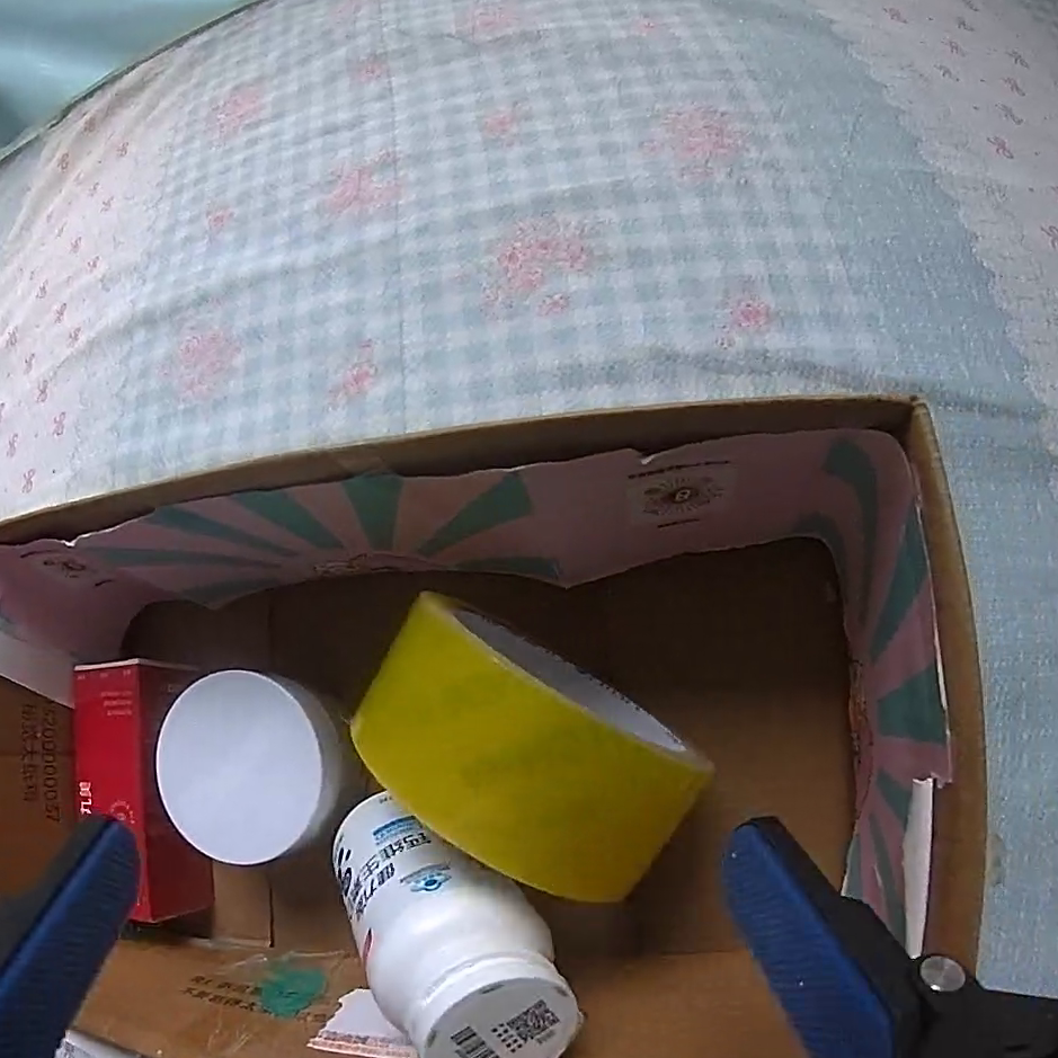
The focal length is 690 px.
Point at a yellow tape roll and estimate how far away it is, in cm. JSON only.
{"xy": [553, 781], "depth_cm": 15.3}
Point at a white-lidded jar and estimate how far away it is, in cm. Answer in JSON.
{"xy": [454, 949], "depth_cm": 14.9}
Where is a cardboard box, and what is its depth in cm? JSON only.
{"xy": [122, 700], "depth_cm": 25.2}
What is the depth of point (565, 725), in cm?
15.0
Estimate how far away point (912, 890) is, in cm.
12.1
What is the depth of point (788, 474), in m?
0.16
